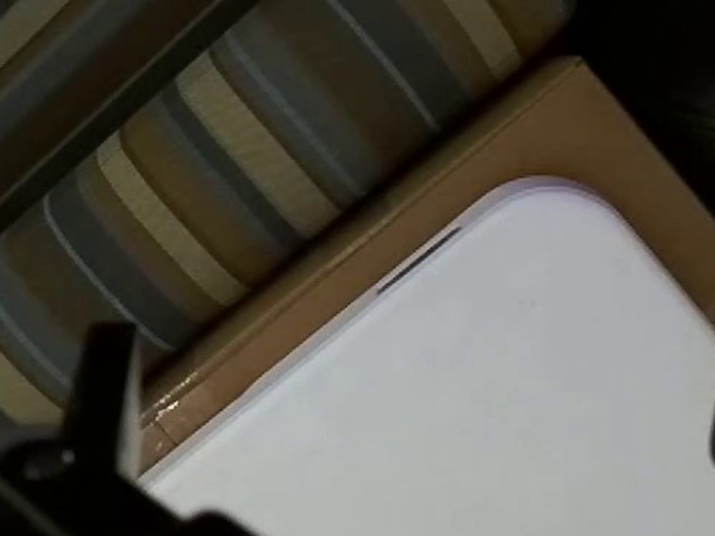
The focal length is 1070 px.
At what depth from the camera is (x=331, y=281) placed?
61.8 centimetres

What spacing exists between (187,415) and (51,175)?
302 millimetres

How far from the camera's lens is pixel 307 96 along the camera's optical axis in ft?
1.988

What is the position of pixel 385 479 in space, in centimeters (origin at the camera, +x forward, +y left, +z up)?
(59.9, -1.4, -11.7)

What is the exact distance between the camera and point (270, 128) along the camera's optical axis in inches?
24.02

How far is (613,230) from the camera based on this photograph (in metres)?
0.577

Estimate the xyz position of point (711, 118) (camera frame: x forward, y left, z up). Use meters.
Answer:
(0.644, -0.203, 0.087)

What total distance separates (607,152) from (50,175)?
44.5cm

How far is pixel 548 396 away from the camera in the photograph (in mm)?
591

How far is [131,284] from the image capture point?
0.628 m

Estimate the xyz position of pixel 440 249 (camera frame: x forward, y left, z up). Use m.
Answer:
(0.582, -0.044, 0.010)

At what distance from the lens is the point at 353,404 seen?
0.591m

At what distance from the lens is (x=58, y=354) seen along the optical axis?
634mm

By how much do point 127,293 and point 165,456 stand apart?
9.9 cm

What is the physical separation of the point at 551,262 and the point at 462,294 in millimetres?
49

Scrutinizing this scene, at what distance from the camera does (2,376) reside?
0.644m

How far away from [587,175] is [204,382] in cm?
24.6

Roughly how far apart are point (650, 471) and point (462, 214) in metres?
0.171
